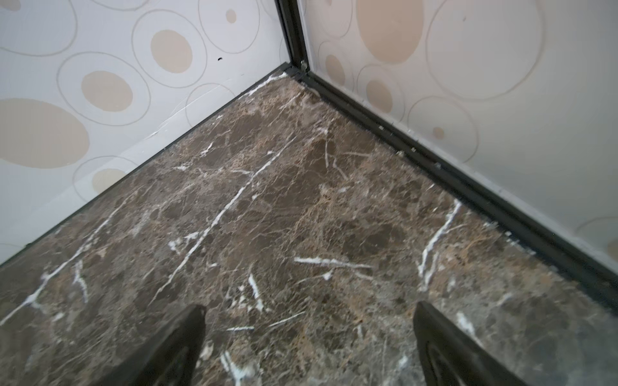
**The spot at (125, 336) is how far from the camera? Report lengths in inches.**
9.7 in

**What is the direct line distance between the spot at (125, 336) and the spot at (239, 344)? Report lengths in inches.**
5.5 in

**The spot at (483, 133) or the spot at (417, 360): which one is nearer the camera?**
The spot at (417, 360)

**How far from the camera would you say the spot at (105, 339) is? Report lengths in inches.**
9.8 in

